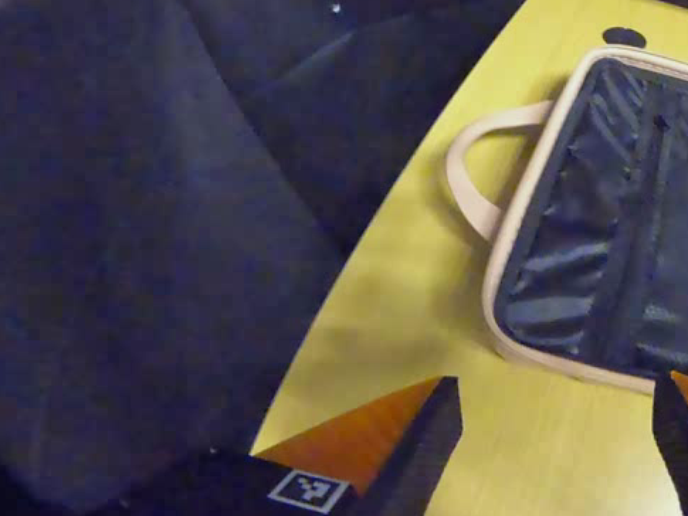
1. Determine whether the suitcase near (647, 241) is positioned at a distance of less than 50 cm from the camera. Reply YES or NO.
YES
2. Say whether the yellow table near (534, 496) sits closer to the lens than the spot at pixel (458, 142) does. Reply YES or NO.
YES
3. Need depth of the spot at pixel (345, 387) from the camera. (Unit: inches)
Approximately 13 in.
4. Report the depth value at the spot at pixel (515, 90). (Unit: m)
Roughly 0.41 m from the viewpoint.
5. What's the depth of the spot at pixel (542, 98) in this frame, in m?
0.40 m.
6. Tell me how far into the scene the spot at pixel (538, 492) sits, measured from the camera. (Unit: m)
Looks like 0.26 m.
